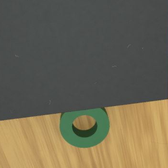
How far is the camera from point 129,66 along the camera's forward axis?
0.655 feet

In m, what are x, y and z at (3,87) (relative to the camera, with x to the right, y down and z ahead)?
(-0.066, 0.003, 0.201)

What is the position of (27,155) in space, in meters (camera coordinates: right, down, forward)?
(-0.079, 0.101, 0.338)

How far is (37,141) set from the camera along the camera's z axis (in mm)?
332

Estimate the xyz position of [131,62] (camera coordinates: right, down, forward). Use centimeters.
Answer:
(3.9, -1.7, 19.9)

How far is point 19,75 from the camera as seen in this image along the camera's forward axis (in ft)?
0.65

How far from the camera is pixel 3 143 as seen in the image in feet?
1.08

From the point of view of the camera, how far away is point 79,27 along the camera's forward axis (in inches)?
7.39

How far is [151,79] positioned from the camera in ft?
0.67

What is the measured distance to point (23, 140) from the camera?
1.082 ft

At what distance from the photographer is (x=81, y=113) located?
300 millimetres

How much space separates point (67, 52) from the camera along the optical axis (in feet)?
0.64
